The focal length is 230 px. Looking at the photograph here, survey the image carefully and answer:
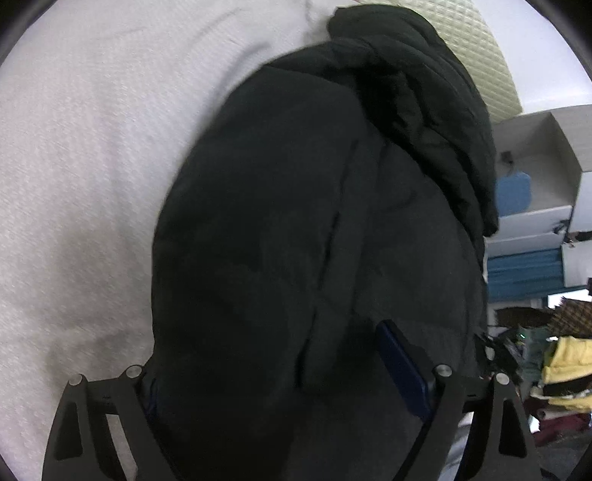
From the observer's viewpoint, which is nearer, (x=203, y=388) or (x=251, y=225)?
(x=203, y=388)

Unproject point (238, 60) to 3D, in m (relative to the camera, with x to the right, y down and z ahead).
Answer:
(-0.045, -0.147, 0.145)

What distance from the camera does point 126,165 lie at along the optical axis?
0.09m

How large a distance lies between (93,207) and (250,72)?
5.86 inches

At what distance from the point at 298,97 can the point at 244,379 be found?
0.445 feet

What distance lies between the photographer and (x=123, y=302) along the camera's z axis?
8.6 cm

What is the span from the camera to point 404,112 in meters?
0.14

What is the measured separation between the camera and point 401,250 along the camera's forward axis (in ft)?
0.44

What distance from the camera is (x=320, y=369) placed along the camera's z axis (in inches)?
3.71

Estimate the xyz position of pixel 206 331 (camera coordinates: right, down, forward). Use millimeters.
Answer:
(-32, 32, 75)

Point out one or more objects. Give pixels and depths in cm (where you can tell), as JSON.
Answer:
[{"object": "jacket", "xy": [293, 220], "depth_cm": 9.8}, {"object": "bedspread", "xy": [84, 182]}, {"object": "quilted pillow", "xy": [476, 41]}]

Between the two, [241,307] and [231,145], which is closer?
[241,307]

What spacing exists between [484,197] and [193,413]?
1.138 feet

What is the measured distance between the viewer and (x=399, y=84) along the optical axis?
13.4 cm

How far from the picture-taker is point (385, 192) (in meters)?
0.15

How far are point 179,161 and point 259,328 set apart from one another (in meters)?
0.10

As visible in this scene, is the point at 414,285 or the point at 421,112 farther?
the point at 421,112

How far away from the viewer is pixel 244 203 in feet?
0.30
